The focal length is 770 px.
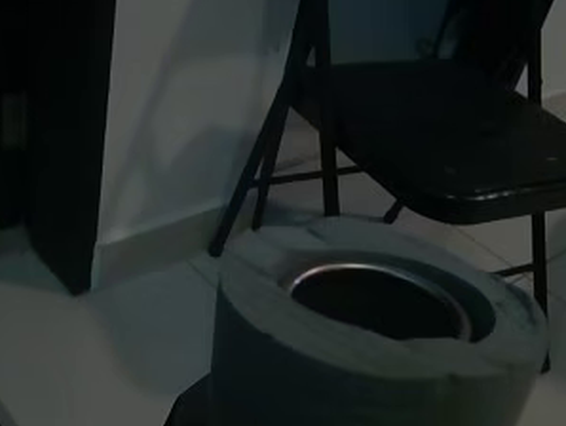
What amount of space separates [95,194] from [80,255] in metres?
0.112

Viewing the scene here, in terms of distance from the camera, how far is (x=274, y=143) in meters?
1.160

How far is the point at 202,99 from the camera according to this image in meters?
1.113

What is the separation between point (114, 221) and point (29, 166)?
0.164 meters

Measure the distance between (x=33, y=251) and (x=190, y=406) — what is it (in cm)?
120.7

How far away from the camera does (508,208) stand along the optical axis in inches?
36.30

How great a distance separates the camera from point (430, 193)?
2.901 ft

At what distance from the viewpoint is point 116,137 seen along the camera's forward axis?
1.034 meters

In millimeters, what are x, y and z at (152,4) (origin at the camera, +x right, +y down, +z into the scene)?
(-163, -257, 951)

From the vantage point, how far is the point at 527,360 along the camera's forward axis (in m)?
0.064

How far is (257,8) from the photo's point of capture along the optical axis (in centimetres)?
108.6

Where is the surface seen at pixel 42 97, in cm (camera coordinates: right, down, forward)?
(-33.5, -15.9, 105.2)

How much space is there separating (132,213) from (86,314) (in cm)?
16.4

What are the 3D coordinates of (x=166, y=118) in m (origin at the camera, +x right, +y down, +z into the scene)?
(-0.167, -0.132, 1.081)

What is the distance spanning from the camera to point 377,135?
0.950 m

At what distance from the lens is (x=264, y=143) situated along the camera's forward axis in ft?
3.673
